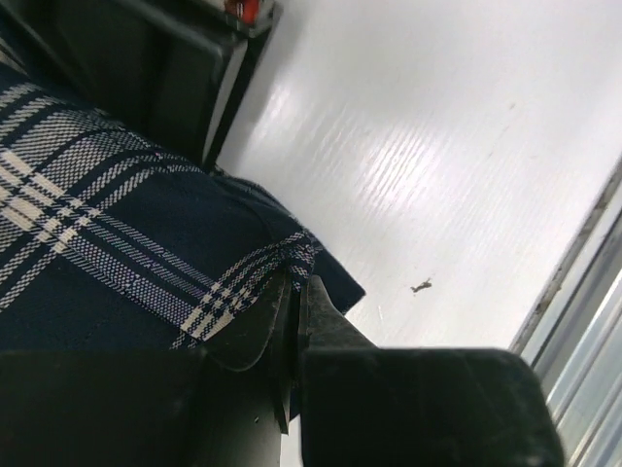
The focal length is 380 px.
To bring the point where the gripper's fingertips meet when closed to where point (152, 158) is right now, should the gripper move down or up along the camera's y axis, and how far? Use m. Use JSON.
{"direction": "up", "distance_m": 0.047}

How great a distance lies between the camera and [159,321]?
0.461 feet

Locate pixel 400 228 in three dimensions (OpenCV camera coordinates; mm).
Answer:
(49, -6, 213)

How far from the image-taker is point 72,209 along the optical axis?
0.133 metres

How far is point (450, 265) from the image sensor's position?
0.220m

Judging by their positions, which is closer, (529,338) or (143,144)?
(143,144)

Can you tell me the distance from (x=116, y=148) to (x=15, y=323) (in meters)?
0.069

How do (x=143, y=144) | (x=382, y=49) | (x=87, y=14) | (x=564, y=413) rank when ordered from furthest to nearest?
(x=564, y=413) → (x=382, y=49) → (x=143, y=144) → (x=87, y=14)

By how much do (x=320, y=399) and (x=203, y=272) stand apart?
0.119 metres

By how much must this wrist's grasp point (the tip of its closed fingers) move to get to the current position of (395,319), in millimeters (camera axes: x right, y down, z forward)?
(53, 30, 69)

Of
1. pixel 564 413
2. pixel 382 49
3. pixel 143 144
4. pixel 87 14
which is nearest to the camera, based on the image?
pixel 87 14

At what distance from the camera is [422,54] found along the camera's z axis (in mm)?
204

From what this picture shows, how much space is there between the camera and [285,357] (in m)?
0.099

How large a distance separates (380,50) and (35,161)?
16.6 cm

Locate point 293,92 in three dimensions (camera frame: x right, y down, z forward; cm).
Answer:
(-1.0, -7.5, 19.6)

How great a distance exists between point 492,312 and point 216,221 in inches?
6.84

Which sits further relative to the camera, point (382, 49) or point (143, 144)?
point (382, 49)

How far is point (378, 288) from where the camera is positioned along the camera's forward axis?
0.215 meters

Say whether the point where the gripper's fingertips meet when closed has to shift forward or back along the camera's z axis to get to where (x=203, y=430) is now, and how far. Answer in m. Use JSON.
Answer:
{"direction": "back", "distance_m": 0.107}

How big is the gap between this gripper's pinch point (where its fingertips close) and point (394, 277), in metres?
0.084

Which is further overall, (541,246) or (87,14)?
(541,246)

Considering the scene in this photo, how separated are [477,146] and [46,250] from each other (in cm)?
21.1

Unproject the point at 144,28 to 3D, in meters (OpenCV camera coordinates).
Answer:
(-0.052, -0.065, 0.116)

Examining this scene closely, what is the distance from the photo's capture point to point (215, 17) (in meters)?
0.117

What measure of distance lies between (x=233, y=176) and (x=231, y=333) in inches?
4.83

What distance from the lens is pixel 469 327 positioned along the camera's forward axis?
226mm

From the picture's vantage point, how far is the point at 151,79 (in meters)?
0.129
